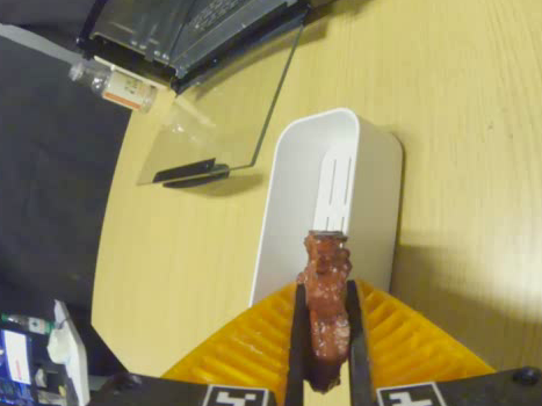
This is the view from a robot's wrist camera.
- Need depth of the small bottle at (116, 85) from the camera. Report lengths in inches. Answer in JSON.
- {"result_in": 26.4}
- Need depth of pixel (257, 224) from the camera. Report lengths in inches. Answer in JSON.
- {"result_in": 12.7}
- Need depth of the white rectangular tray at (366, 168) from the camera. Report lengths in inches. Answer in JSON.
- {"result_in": 7.5}
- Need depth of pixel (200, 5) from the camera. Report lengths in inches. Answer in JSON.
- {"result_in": 19.3}
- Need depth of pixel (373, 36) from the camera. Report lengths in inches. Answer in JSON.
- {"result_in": 10.6}
